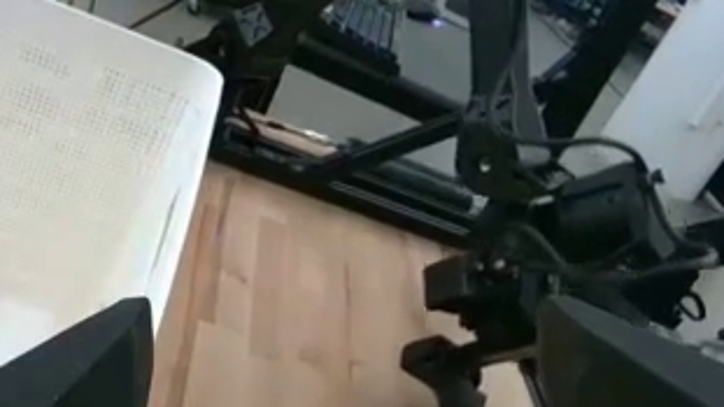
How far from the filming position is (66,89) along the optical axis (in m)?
0.445

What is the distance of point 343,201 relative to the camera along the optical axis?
2.836 feet

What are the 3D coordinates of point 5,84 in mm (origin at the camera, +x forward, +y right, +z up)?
(440, -218, 73)

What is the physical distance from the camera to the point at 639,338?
0.309 feet

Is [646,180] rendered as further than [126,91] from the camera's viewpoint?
Yes

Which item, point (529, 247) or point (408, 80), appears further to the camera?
point (408, 80)

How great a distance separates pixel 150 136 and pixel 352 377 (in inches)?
10.64

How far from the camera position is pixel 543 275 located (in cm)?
53.6

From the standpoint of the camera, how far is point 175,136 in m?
0.451

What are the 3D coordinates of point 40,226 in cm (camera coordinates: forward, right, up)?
(48.1, -21.3, -1.6)

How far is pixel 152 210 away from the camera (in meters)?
0.444

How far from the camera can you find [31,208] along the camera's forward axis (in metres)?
0.475

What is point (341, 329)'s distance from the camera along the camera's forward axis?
665mm

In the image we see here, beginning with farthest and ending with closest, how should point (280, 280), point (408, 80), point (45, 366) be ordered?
point (408, 80)
point (280, 280)
point (45, 366)

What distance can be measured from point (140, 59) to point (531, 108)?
0.308 meters

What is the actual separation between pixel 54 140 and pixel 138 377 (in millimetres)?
403

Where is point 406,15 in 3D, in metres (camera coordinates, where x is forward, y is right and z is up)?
(1.561, 0.087, 0.387)

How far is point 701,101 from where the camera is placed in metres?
4.290

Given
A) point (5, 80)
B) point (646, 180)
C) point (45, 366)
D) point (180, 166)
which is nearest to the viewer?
point (45, 366)

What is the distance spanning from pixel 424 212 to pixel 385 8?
65.9cm

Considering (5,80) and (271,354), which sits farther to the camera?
(271,354)

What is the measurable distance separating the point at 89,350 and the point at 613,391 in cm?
6.0

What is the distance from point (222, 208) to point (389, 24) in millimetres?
719
